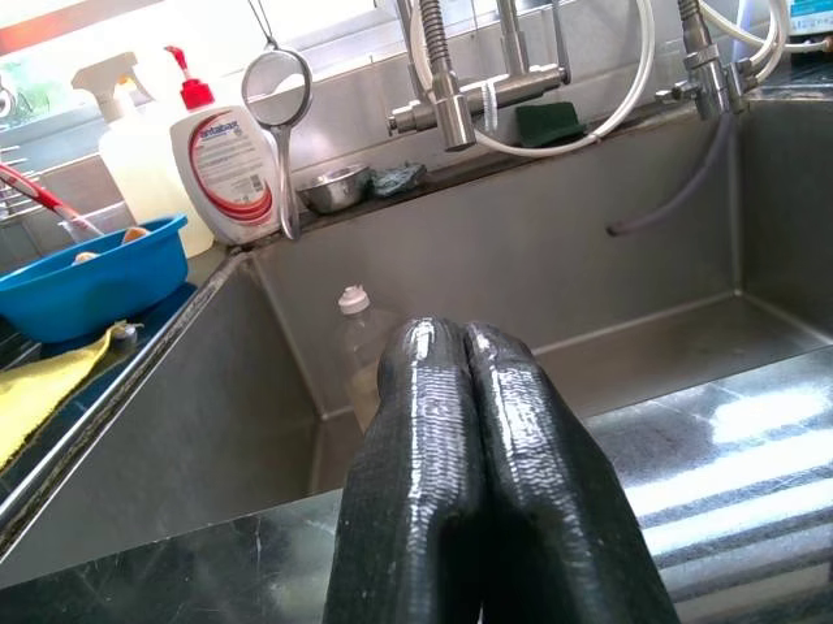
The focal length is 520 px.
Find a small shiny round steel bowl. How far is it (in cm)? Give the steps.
Pixel: (340, 189)
Endpoints: (305, 201), (369, 179)
Size in pixels = √((369 - 305)² + (201 - 179)²) = 68 px
True size ≈ 7.1 cm
Depth = focal length · true size / size in pixels = 520 · 7.1 / 68 = 54.3 cm
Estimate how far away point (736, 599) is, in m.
0.100
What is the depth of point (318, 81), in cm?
56.7
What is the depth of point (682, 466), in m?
0.125
